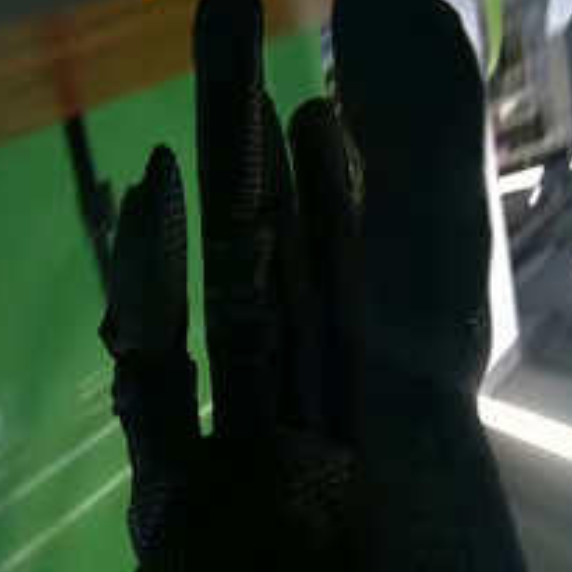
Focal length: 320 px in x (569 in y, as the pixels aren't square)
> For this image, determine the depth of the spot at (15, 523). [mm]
In camera coordinates, the spot at (15, 523) has a depth of 952 mm.
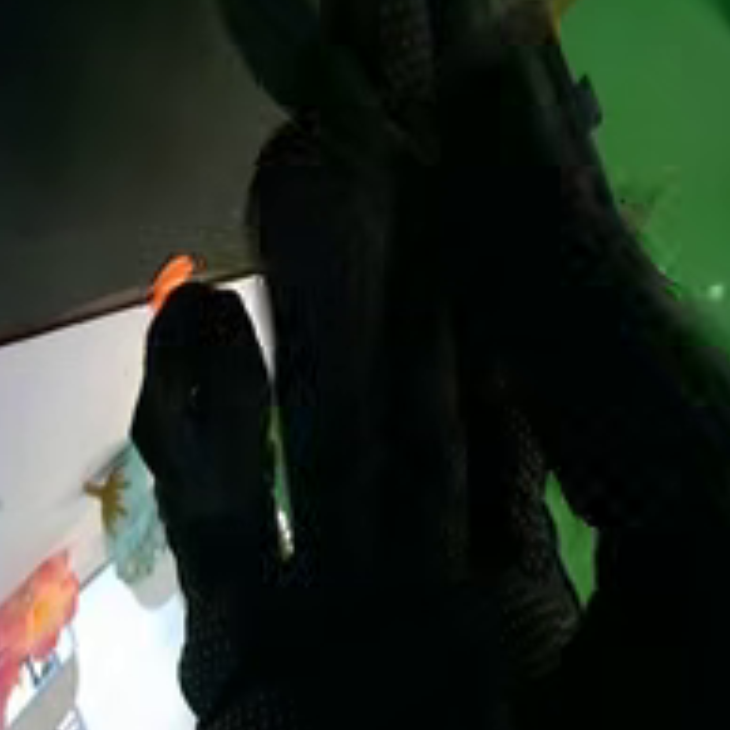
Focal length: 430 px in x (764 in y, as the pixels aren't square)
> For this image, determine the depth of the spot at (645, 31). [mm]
In camera coordinates, the spot at (645, 31) has a depth of 1007 mm.
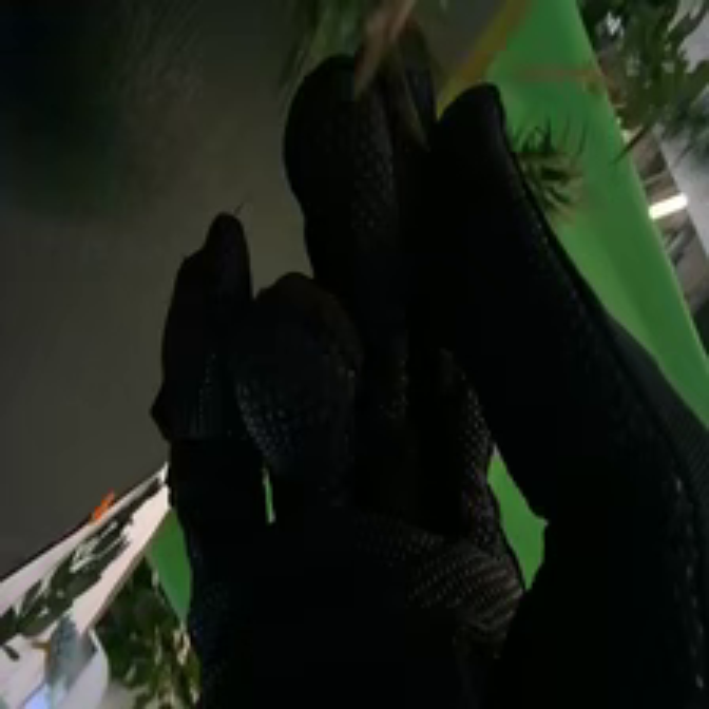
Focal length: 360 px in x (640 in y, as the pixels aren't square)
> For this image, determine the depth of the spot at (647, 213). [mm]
In camera coordinates, the spot at (647, 213) has a depth of 1136 mm.
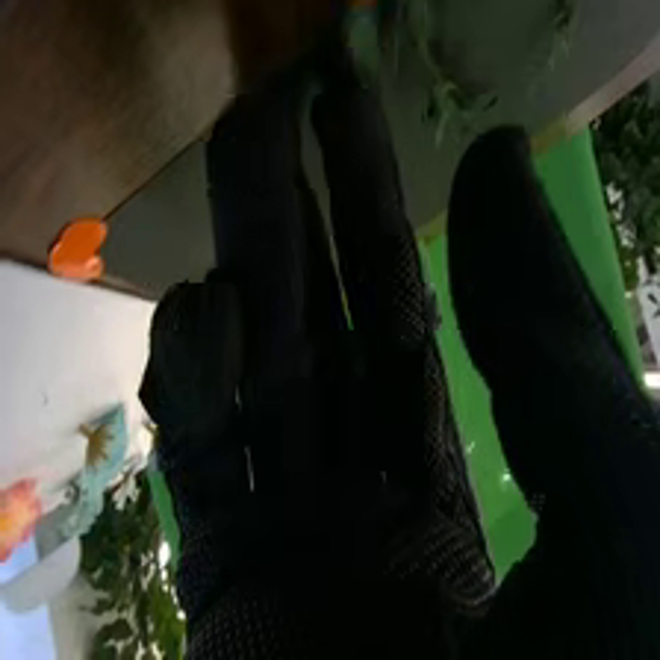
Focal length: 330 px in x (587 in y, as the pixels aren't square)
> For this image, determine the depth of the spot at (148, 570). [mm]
In camera coordinates, the spot at (148, 570) has a depth of 2692 mm.
